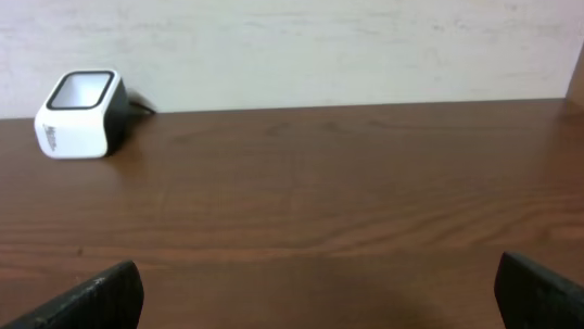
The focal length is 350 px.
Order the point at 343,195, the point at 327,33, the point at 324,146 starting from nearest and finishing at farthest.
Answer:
the point at 343,195, the point at 324,146, the point at 327,33

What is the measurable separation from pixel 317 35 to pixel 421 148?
9.21 inches

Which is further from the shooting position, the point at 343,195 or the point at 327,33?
the point at 327,33

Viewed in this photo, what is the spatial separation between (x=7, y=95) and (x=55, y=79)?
0.285 ft

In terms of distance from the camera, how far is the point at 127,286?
90 millimetres

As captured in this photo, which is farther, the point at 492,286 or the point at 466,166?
the point at 466,166

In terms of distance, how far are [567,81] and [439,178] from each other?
389mm

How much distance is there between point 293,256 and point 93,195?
0.817 feet

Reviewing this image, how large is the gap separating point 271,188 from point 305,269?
126 mm

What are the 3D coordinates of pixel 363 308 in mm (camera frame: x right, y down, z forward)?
(55, 112, 271)

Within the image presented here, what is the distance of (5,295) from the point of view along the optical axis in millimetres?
299

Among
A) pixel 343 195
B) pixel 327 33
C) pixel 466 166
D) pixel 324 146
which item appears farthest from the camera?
pixel 327 33

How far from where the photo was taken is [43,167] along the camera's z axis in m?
0.466

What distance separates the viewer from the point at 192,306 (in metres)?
0.281

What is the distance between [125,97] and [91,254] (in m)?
0.277

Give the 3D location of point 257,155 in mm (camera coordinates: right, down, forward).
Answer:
(-45, -12, 473)

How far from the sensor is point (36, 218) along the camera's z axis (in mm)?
380

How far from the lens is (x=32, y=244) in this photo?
1.143ft

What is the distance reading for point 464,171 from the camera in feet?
1.392

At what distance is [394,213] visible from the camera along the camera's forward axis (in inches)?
14.30

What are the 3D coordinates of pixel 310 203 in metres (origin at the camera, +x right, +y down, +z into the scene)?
(0.021, 0.042, 0.383)

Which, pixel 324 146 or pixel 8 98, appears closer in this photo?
pixel 324 146

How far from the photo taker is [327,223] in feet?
1.169
